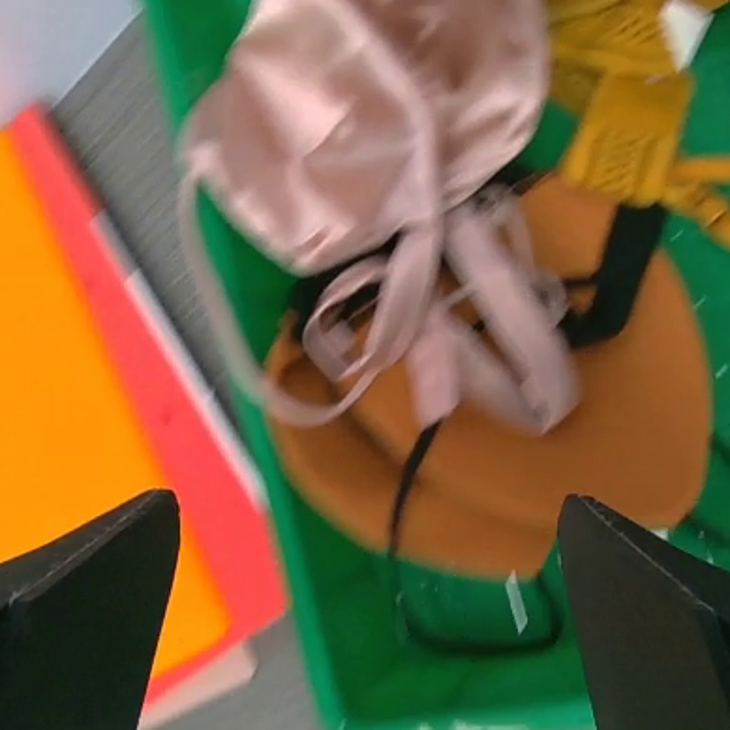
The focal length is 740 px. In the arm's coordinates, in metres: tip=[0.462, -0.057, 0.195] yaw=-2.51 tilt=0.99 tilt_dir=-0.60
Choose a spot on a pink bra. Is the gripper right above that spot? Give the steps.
Pink bra: at (357, 107)
Going straight down, the gripper lands at: (529, 488)
Error right in the image ~ -0.071 m
Error up in the image ~ 0.154 m
Image right, in the arm's axes = (cos(yaw), sin(yaw)) = (cos(-2.51), sin(-2.51)) = (-0.807, -0.590)
Image up, in the arm's axes = (-sin(yaw), cos(yaw)) = (0.590, -0.807)
Move = error right * image right + error up * image up = -0.071 * (-0.807, -0.590) + 0.154 * (0.590, -0.807) = (0.148, -0.082) m
New position = tip + move = (0.462, -0.057) + (0.148, -0.082) = (0.610, -0.139) m
Distance to move = sqrt(0.148**2 + (-0.082)**2) = 0.169 m
Lined up (within 0.02 m)? 0.169 >= 0.02, so no
